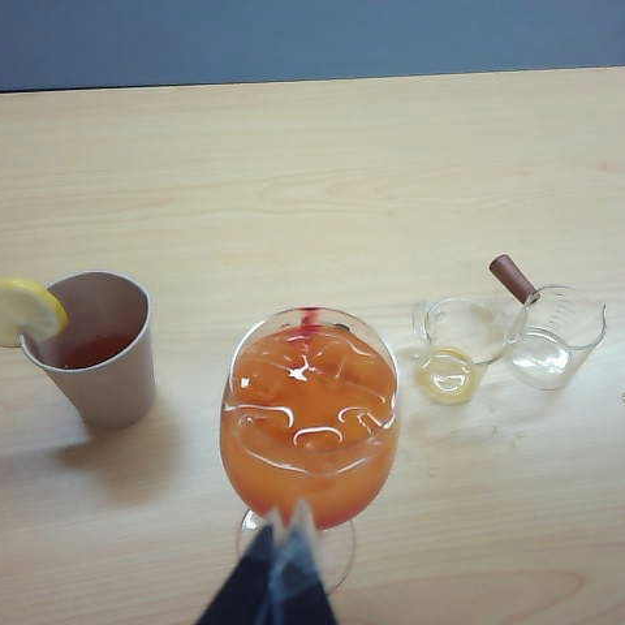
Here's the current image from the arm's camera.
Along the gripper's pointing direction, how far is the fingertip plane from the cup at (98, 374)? Estimated 21.9 centimeters.
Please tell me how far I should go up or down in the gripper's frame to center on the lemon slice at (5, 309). The TCP, moving up or down in the gripper's own frame to center on the lemon slice at (5, 309), needs to go 8.3 centimeters down.
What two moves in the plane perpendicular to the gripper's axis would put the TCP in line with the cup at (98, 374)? In gripper coordinates, pointing the fingers straight at the cup at (98, 374) calls for a shift of 13.2 centimeters to the left and 11.9 centimeters down.
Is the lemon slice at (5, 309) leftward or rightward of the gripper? Left, I think.
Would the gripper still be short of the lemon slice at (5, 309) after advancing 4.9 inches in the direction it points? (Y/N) Y
